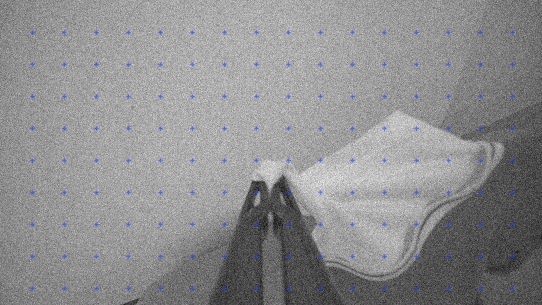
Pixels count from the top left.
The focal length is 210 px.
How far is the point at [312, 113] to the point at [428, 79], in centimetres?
32.8 cm
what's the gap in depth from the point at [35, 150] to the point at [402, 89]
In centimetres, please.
20.9 cm
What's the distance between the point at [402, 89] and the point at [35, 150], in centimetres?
72.2 cm
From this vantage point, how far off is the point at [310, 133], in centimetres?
49.1 cm
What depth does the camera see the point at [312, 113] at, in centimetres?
46.5 cm
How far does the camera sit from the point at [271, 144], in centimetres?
47.6 cm
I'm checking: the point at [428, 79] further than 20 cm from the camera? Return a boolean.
True
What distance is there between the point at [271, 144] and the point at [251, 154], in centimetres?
5.0 cm
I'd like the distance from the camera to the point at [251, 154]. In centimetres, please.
47.4 cm
